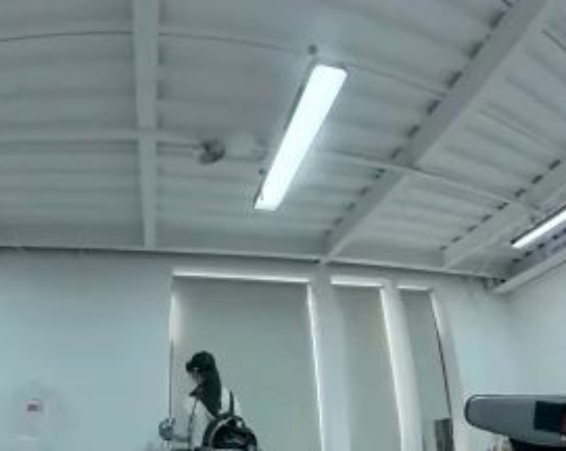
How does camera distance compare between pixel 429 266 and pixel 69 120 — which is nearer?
pixel 69 120

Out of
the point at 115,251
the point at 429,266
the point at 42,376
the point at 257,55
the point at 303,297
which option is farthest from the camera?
the point at 429,266

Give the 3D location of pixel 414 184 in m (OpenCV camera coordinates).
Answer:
(1.369, -0.444, 3.396)

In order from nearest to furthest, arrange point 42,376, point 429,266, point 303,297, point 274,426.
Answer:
point 42,376, point 274,426, point 303,297, point 429,266

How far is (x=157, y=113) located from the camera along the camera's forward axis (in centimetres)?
220.9

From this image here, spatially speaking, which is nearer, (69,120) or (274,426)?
(69,120)

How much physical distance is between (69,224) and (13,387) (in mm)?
1923

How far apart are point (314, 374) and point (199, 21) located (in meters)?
3.505

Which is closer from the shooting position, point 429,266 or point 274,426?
point 274,426

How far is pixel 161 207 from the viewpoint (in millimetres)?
3111

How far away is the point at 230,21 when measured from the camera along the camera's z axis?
1791mm

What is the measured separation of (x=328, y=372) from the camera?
3492 millimetres

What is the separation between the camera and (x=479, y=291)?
16.927ft

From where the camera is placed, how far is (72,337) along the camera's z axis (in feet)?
8.565

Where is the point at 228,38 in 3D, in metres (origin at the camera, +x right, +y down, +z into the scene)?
(-0.278, -1.163, 1.873)

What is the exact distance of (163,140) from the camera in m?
2.320

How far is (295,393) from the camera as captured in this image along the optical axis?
3264mm

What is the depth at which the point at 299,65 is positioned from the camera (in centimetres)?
212.9

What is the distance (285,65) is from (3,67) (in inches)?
73.25

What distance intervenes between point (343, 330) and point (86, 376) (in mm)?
3064

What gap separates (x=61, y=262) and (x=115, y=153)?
159.2 cm

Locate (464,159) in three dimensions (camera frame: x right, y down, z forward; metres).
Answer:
(1.800, -0.687, 3.147)

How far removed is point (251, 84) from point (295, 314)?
2.604 metres
